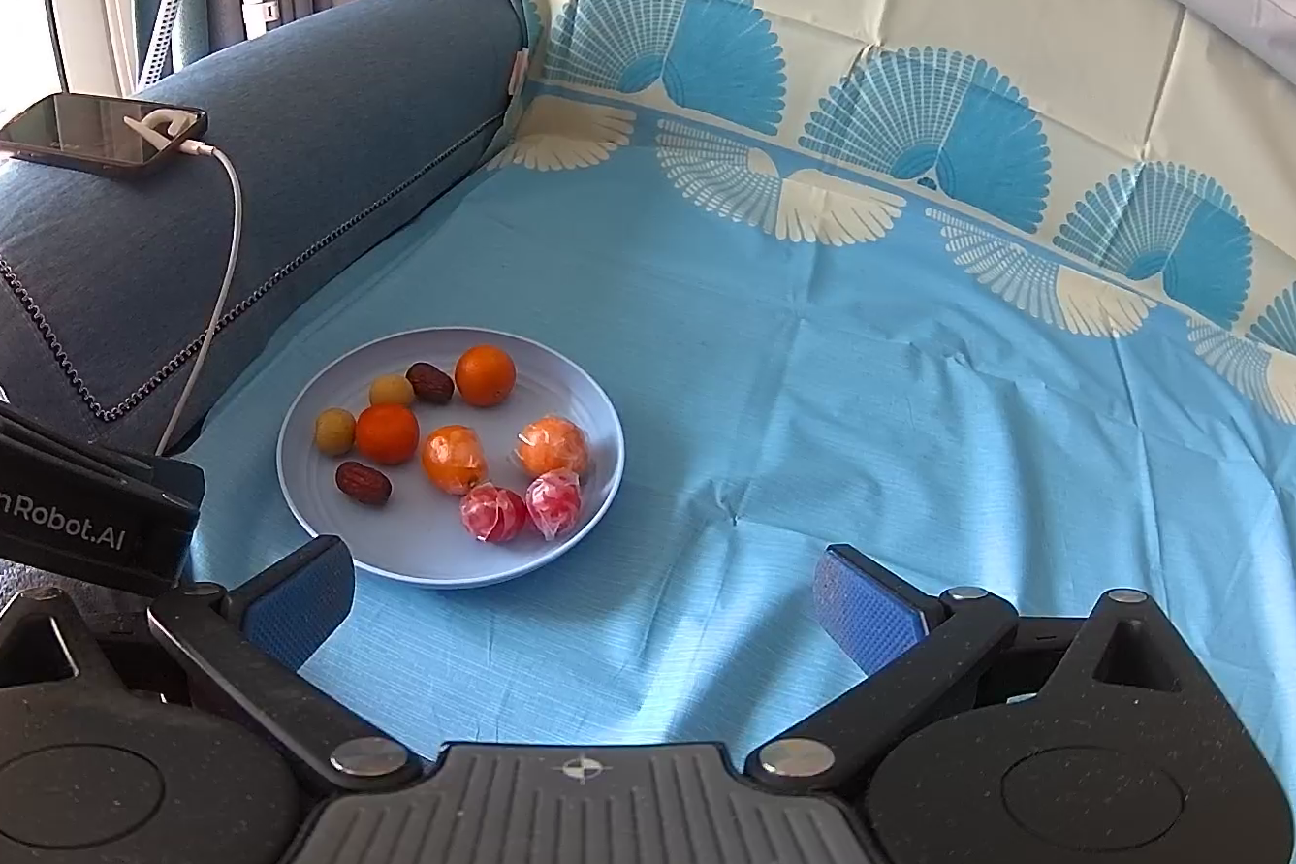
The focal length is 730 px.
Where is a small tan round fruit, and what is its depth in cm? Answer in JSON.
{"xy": [335, 424], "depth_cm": 41.1}
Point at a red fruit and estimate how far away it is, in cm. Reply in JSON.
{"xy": [491, 512], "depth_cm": 37.2}
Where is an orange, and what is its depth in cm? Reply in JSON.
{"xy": [486, 371], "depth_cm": 44.9}
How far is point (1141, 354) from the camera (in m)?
0.557
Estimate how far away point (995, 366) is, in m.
0.530
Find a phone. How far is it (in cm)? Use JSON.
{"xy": [71, 131], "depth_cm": 37.6}
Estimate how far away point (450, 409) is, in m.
0.457
